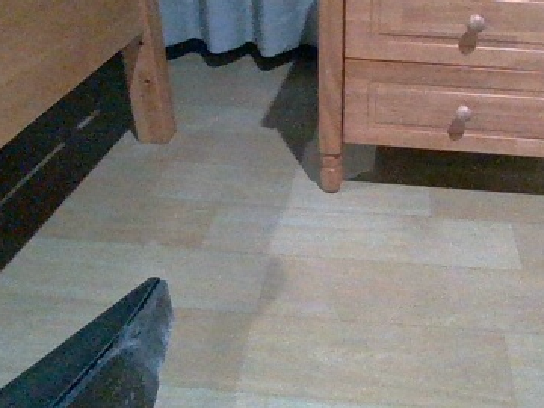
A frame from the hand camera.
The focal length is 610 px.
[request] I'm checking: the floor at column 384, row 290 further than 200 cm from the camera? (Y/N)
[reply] N.
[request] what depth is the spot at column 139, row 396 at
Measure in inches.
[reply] 4
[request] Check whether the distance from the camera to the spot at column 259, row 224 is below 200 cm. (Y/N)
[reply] Y.
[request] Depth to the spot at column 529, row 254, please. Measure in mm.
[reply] 869
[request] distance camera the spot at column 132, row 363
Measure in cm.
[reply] 9
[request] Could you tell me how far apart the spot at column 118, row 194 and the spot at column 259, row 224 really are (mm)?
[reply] 261
